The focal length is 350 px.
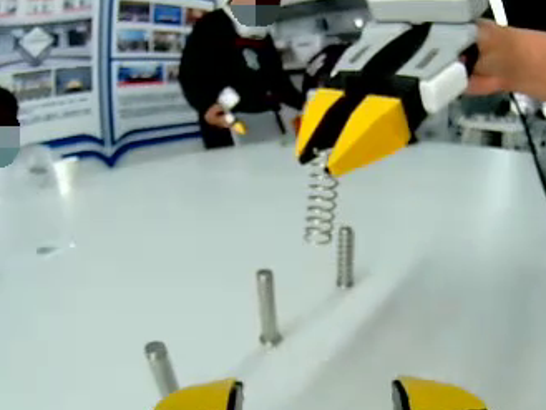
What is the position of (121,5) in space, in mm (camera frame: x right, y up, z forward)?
(-1060, 1348, 1967)

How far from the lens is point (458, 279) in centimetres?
30.9

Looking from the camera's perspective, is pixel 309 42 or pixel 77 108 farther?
pixel 309 42

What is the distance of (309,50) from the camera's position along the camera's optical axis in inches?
101.57

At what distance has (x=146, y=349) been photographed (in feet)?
0.510

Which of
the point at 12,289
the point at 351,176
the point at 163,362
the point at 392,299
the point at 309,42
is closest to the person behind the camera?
the point at 163,362

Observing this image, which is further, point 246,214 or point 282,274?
point 246,214

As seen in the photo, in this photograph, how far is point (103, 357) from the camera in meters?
0.228

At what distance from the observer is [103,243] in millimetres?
452

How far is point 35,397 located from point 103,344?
7.7 cm

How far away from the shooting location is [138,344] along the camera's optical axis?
9.63 inches

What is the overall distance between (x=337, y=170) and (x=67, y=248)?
16.98 inches

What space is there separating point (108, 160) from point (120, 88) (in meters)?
0.485

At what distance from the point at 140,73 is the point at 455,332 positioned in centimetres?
248.5

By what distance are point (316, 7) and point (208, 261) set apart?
2740 millimetres

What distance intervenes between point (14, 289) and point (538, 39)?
58.1cm

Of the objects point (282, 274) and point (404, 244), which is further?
point (404, 244)

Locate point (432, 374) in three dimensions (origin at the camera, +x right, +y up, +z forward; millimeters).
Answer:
(103, -112, 195)

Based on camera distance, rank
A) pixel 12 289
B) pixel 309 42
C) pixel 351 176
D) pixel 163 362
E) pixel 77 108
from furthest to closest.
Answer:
pixel 309 42 > pixel 77 108 > pixel 351 176 > pixel 12 289 > pixel 163 362

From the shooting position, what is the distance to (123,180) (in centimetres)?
89.2

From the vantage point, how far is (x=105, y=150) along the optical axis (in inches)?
84.97

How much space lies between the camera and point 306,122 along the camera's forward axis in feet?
0.624

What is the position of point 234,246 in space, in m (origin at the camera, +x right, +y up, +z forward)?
(-0.047, -0.050, 0.425)
